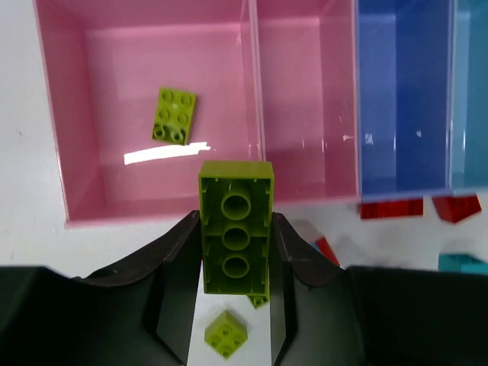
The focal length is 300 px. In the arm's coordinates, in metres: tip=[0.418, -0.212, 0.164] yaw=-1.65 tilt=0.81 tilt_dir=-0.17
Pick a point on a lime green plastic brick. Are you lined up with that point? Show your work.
Lime green plastic brick: at (235, 191)
Going straight down, the gripper lands at: (231, 219)
Gap right in the image ≈ 0.001 m
Gap up in the image ≈ 0.015 m
Image right, in the arm's axes = (cos(yaw), sin(yaw)) = (cos(-1.65), sin(-1.65)) = (-0.079, -0.997)
Image up, in the arm's axes = (-sin(yaw), cos(yaw)) = (0.997, -0.079)
Move = gap right * image right + gap up * image up = 0.001 * (-0.079, -0.997) + 0.015 * (0.997, -0.079) = (0.015, -0.002) m
Target = tip + move = (0.418, -0.212) + (0.015, -0.002) = (0.433, -0.214) m
Distance to move = sqrt(0.015^2 + (-0.002)^2) = 0.015 m
Lined up (within 0.02 m)? 0.015 < 0.02, so yes
